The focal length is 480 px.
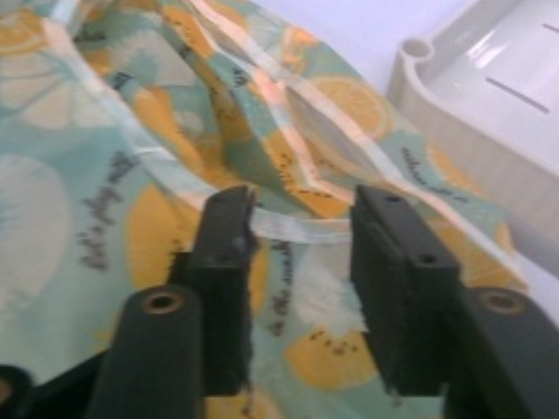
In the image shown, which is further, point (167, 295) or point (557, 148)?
point (557, 148)

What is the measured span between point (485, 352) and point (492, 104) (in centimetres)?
21.7

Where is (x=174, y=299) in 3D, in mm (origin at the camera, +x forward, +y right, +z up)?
(71, -16, -13)

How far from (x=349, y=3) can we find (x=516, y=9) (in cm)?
9.9

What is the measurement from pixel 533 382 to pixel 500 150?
0.154 m

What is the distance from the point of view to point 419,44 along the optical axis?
0.711 ft

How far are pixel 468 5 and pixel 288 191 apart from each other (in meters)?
0.138

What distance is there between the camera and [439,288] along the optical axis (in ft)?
0.249

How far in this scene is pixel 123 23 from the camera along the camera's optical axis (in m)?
0.206

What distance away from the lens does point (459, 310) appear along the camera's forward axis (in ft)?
0.234

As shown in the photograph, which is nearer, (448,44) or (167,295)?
(167,295)

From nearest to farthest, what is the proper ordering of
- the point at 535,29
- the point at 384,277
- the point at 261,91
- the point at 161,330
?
the point at 161,330 → the point at 384,277 → the point at 261,91 → the point at 535,29

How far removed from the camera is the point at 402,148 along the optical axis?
182mm

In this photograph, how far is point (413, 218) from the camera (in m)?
0.091

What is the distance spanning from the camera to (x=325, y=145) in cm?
19.1

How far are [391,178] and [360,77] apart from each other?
63 mm

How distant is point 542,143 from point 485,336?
8.13 inches

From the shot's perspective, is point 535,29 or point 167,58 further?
point 535,29

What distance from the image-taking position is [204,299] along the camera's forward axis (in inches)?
2.95

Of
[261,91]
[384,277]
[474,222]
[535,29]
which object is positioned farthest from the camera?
[535,29]

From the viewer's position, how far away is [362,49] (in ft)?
0.892

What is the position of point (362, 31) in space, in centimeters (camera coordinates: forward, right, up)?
(28.0, 4.9, 10.5)

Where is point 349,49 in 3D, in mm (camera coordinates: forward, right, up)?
(272, 40, 92)
